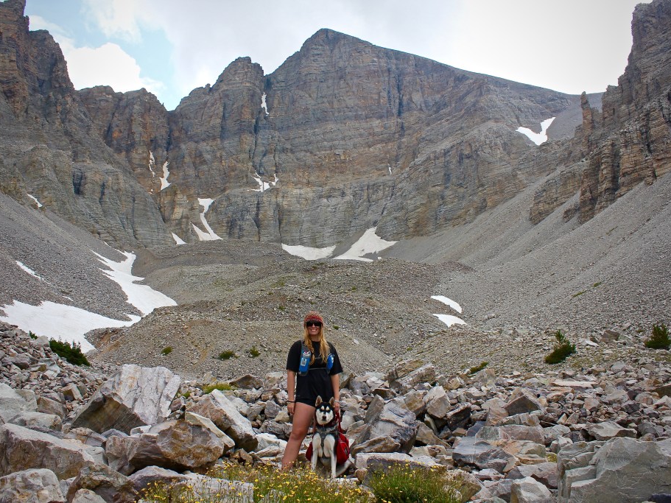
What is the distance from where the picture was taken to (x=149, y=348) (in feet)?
77.3

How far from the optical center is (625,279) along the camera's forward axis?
27198mm

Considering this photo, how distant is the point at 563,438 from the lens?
7.54 meters

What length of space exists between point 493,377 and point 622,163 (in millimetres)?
46311

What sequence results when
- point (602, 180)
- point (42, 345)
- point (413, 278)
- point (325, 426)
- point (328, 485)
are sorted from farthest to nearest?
1. point (602, 180)
2. point (413, 278)
3. point (42, 345)
4. point (325, 426)
5. point (328, 485)

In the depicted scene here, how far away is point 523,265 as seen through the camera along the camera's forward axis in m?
45.9

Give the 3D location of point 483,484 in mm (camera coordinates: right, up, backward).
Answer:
(1873, -2948, -6488)

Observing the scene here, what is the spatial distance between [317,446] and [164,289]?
57228mm

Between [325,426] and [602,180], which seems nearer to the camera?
[325,426]

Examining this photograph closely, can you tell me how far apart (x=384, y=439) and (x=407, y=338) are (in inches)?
839

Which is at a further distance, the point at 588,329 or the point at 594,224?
the point at 594,224

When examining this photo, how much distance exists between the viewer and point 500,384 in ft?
44.2

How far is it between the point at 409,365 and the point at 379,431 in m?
10.5

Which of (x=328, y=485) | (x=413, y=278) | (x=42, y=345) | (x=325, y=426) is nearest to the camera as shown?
(x=328, y=485)

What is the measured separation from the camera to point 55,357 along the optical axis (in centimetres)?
1562

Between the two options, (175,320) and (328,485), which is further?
(175,320)

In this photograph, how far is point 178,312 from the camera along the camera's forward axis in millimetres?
29245

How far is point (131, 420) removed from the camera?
9.51 meters

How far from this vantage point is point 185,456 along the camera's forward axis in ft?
22.5

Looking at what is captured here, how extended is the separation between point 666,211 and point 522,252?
19.7 metres

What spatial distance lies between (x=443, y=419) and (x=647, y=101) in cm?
6893

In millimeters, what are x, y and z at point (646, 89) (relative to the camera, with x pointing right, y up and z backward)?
(39151, 20425, -65087)

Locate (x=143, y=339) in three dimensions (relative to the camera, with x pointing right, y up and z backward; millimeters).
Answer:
(-9277, -4245, -24380)
